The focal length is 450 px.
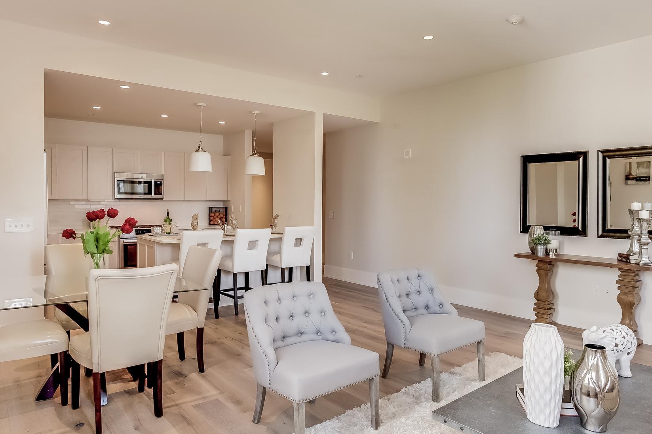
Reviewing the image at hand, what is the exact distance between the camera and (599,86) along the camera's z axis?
4.36 m

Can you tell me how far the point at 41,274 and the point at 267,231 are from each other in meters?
2.23

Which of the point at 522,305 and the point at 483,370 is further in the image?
the point at 522,305

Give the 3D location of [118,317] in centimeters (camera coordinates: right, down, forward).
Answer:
(-116, 56, 258)

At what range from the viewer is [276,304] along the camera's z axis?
2683mm

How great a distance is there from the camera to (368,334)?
4.43 meters

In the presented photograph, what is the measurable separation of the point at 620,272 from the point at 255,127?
5484 mm

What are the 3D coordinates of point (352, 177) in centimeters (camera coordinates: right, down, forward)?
(45, -65, 730)

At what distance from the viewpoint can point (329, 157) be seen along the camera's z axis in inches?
307

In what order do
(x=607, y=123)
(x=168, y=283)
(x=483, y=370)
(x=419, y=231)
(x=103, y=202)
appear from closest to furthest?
1. (x=168, y=283)
2. (x=483, y=370)
3. (x=607, y=123)
4. (x=419, y=231)
5. (x=103, y=202)

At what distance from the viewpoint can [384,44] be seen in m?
4.39

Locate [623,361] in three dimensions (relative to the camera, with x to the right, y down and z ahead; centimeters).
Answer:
(151, 73, 221)

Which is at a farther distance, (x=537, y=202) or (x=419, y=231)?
(x=419, y=231)

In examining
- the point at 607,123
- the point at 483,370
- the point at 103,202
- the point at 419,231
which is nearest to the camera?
the point at 483,370

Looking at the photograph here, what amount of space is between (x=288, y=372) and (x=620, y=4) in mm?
3667

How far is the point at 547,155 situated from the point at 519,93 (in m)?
0.82

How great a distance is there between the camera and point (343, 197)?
7.50 m

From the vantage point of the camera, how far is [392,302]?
316cm

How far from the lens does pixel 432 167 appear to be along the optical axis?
5.98m

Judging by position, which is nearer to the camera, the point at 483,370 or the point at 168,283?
the point at 168,283

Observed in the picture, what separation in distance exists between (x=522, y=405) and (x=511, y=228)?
354 centimetres

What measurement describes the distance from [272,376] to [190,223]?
6.47 meters

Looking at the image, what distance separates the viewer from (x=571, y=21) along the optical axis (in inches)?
146
